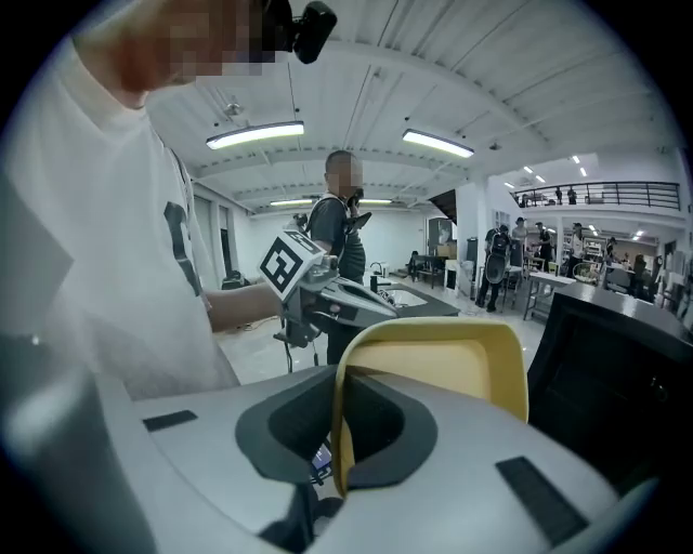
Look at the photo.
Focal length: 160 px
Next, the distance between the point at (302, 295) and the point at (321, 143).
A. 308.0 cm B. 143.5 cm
A

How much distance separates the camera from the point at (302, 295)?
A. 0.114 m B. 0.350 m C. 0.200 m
C

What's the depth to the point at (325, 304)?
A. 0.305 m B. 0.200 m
B

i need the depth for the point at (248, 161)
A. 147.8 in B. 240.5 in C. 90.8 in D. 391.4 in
C

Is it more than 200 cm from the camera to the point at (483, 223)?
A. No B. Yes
B

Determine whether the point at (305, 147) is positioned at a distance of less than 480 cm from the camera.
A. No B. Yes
B

